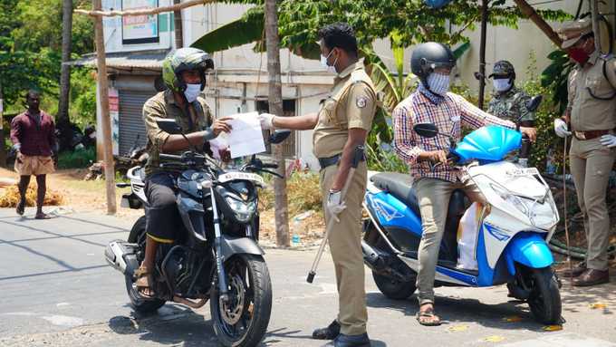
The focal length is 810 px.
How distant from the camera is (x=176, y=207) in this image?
18.5 feet

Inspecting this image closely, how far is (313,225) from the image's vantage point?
11.6 metres

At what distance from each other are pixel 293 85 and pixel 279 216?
781cm

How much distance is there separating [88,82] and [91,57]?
483 inches

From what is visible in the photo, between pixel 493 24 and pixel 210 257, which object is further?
pixel 493 24

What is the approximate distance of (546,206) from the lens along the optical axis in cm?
568

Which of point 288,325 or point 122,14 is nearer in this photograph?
point 288,325

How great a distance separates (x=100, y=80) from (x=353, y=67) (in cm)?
885

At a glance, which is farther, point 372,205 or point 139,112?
point 139,112

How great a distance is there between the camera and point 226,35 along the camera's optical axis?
13.3m

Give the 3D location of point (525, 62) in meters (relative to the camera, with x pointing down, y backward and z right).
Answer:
(-1.68, -12.40, 3.32)

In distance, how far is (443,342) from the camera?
5324 millimetres

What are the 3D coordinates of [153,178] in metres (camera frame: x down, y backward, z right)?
(0.03, -5.86, -1.11)

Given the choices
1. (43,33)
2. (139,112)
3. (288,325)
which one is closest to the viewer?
(288,325)

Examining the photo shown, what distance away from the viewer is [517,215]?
556 cm

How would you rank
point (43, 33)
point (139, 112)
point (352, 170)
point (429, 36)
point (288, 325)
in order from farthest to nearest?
point (43, 33) > point (139, 112) > point (429, 36) > point (288, 325) > point (352, 170)

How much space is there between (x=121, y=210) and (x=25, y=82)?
13.4m

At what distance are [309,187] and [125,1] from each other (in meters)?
13.0

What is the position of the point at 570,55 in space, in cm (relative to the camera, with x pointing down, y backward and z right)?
(-102, -707, 228)

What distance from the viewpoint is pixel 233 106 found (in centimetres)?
1947

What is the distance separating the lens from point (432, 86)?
20.0 feet

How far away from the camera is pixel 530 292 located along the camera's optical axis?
5625 mm

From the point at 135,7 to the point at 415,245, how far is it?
730 inches
